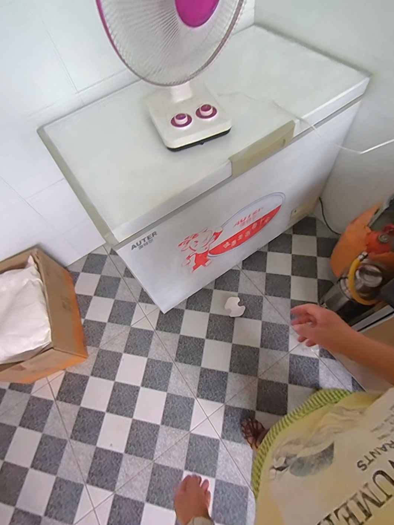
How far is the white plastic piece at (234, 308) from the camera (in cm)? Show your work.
Opposite edges: (224, 307), (245, 307)
Physical span ≈ 11.5 cm
Span in the image = 245 - 224 = 21 px
Focal length ≈ 260 px
Distance from the camera = focal length * physical span / span in the image = 260 * 11.5 / 21 = 142.4 cm
